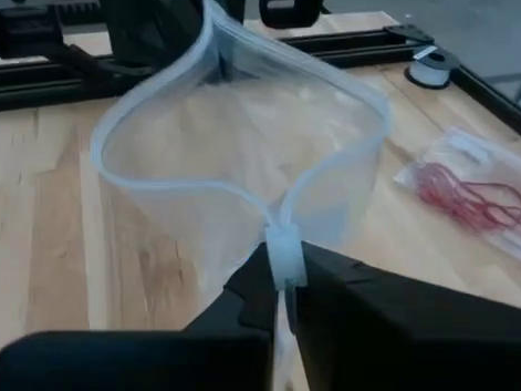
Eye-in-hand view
(1) Suppose the right side of the image were blacked out. Would the plastic bag at (511, 203) be hidden?
Solution: yes
(2) Hit the plastic bag at (511, 203) from its right side, as seen in the image: would it move toward the picture's middle?
Solution: yes
